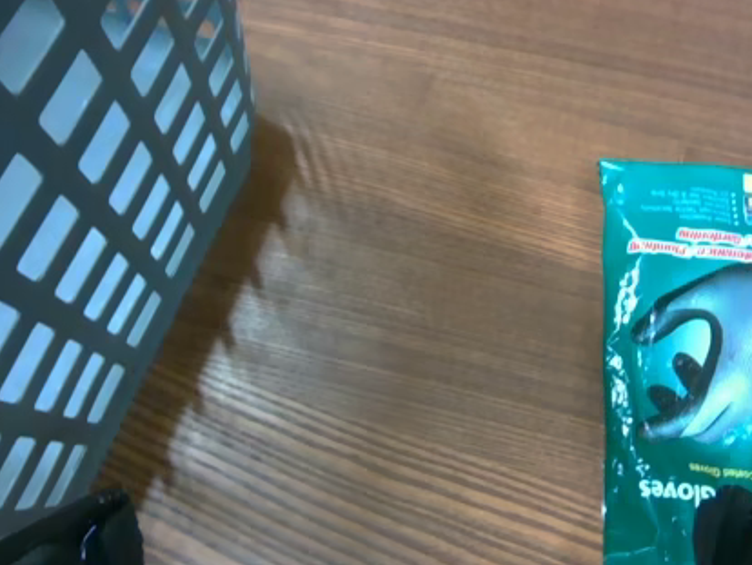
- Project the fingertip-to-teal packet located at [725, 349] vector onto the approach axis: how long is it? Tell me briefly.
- Something like 19.1 centimetres.
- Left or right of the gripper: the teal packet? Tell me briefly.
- Pretty sure it's right.
